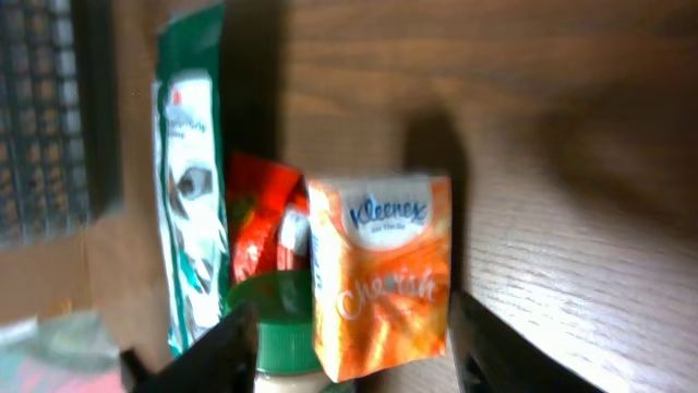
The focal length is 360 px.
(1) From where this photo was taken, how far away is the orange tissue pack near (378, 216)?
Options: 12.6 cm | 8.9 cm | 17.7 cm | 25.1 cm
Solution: 12.6 cm
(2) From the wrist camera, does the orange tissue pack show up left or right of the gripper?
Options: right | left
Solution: right
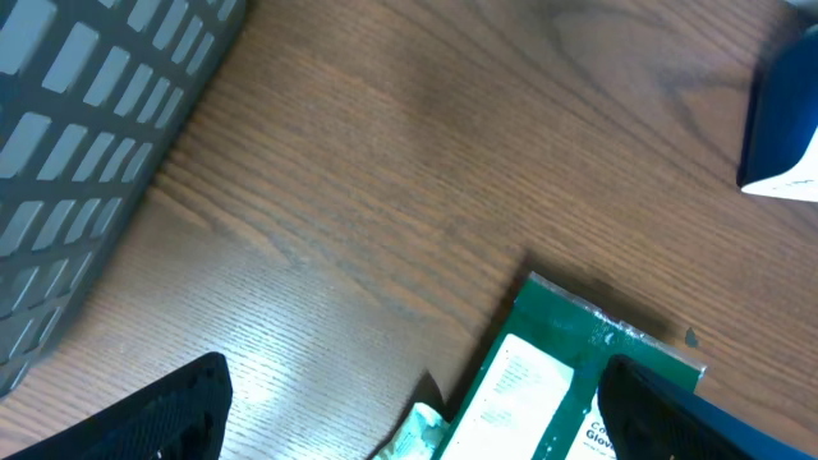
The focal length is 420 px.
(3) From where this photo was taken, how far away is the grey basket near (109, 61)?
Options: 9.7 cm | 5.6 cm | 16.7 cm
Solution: 16.7 cm
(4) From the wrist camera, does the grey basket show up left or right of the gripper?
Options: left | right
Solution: left
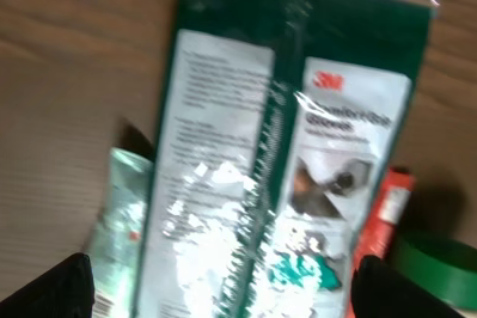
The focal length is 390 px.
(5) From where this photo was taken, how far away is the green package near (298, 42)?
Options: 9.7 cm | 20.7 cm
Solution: 20.7 cm
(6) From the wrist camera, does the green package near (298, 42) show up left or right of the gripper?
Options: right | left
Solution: right
